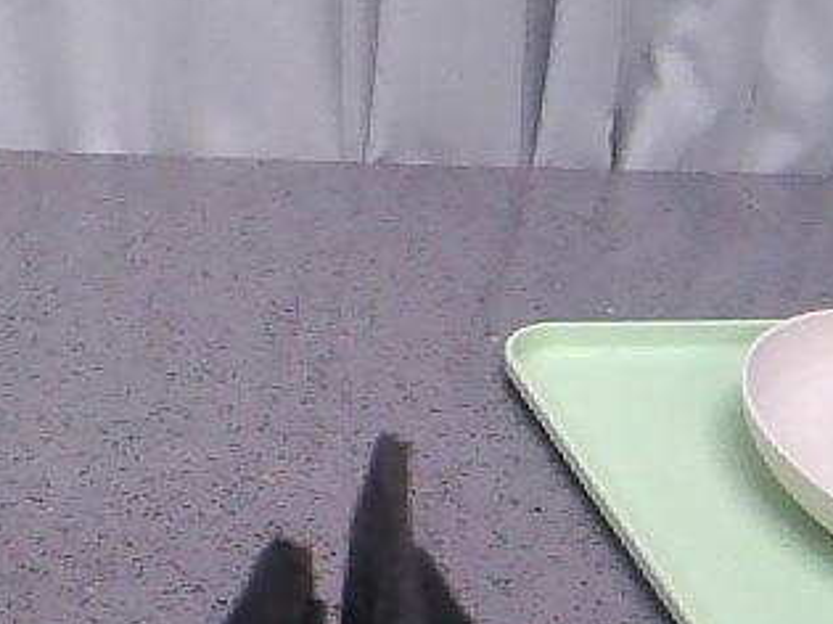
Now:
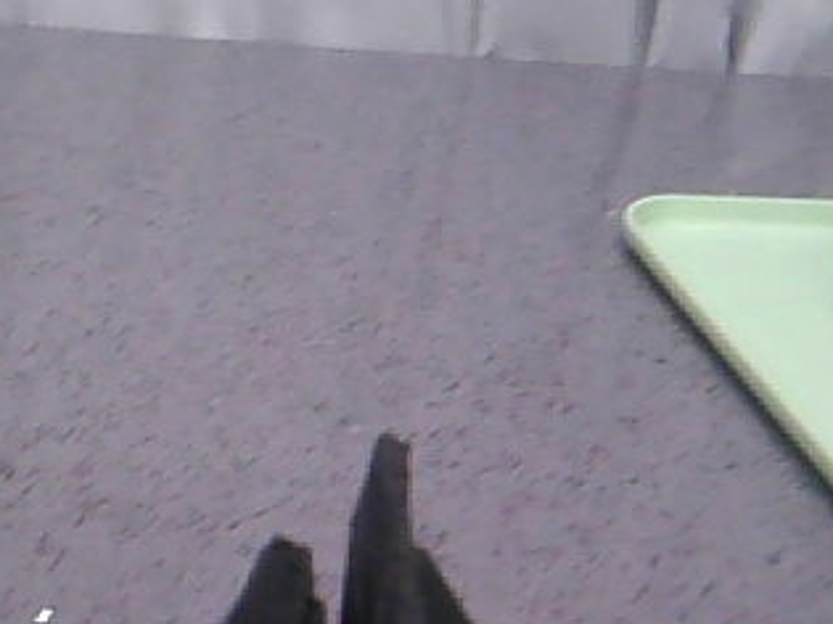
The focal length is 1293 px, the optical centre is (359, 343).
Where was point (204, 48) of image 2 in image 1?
[96, 164]
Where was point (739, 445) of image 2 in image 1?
[607, 605]
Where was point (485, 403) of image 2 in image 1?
hidden
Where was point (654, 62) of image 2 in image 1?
[540, 162]
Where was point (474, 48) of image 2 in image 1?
[366, 155]
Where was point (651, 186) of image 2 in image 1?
[533, 307]
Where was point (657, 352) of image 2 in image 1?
[532, 501]
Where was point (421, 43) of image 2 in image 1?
[314, 148]
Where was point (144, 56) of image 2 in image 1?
[34, 175]
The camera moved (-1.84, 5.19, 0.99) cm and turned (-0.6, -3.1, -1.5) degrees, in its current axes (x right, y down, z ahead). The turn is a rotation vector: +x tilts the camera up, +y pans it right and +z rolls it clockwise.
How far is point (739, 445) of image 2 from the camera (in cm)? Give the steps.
Same point in image 1: (607, 605)
Lens distortion: small
Without the rotation = (607, 605) rotated by (0.6, 3.1, 1.5) degrees = (673, 601)
Parallax in y = 601 - 445 = 156 px
Pixels from centre = 601 - 343 = 258 px
Depth = (focal length × move down - pixels from centre × move ahead) / parallax = (1293 × 5.19 - 258 × 0.99) / 156 = (6710.67 - 255.42) / 156 = 6455.25 / 156 = 41.4 cm
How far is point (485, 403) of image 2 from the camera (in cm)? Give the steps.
Same point in image 1: hidden, so can't triangulate
Depth by eye ≈ 42.1 cm
